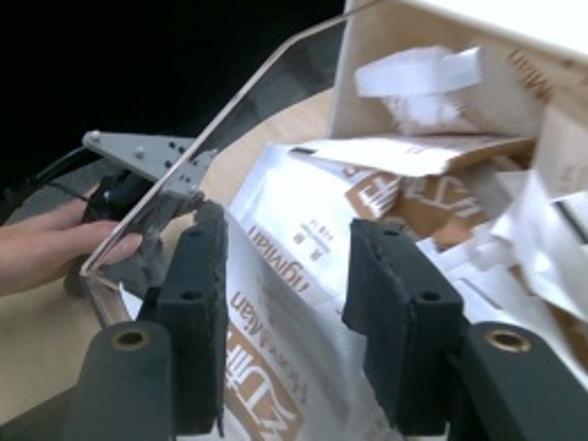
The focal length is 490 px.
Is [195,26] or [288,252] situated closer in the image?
[288,252]

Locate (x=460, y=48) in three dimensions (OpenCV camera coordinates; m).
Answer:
(0.044, -0.046, 0.137)

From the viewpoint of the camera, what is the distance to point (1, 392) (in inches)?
13.17

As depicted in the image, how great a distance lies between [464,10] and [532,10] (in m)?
0.015

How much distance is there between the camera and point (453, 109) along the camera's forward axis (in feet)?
0.467

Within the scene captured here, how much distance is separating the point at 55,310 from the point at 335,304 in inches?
13.38

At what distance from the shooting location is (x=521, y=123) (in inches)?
5.76

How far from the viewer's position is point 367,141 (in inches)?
5.96

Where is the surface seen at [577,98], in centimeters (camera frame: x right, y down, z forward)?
(7.6, -3.3, 14.1)

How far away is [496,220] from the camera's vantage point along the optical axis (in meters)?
0.132

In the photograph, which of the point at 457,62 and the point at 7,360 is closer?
the point at 457,62

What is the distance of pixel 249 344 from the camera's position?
0.144m

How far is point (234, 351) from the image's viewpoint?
0.476 feet

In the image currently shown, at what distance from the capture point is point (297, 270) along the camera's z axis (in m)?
0.138

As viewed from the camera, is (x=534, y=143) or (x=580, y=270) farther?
(x=534, y=143)

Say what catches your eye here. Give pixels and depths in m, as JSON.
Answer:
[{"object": "white-and-brown sachet", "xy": [299, 265], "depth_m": 0.138}]

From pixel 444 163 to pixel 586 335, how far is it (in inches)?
1.96

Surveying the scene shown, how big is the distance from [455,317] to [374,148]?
0.257ft
